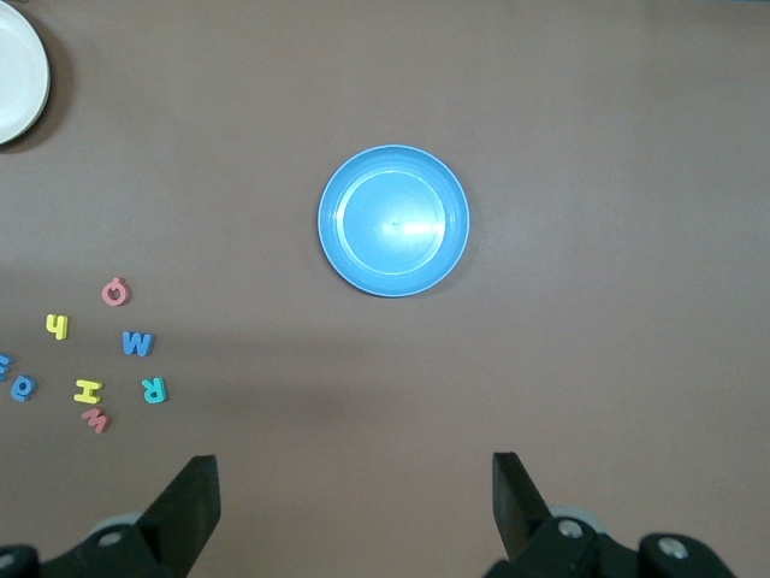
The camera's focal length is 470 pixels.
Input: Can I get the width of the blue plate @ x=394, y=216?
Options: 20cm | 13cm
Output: 20cm
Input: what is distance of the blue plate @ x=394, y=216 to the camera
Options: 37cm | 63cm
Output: 63cm
